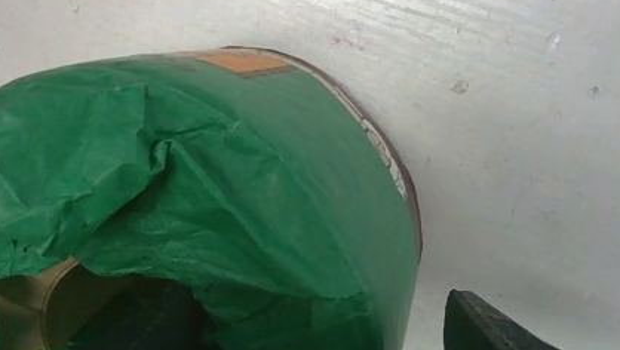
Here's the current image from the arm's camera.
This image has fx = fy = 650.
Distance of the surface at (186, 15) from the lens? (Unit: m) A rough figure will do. Somewhere near 0.23 metres.
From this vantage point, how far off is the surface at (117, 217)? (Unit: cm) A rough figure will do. Around 11 centimetres.
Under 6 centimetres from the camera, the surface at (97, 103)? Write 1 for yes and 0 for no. 0
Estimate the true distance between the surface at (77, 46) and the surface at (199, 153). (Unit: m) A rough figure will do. It comes to 0.16 metres.
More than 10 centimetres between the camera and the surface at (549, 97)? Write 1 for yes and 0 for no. 1
